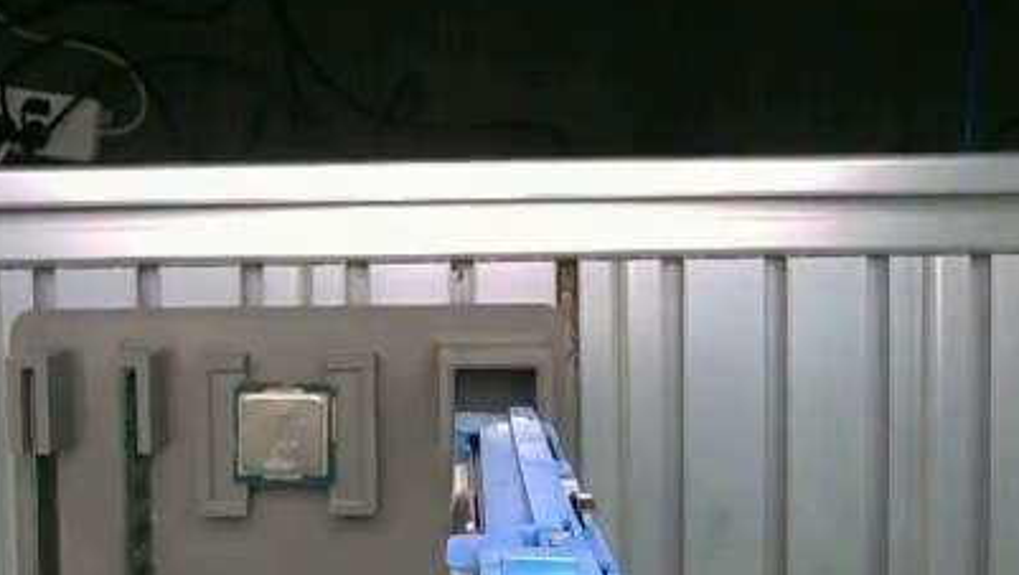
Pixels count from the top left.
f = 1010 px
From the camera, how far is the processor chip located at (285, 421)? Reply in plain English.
I'd estimate 36.2 cm.
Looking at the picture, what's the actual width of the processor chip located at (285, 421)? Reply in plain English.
Roughly 3.5 cm.
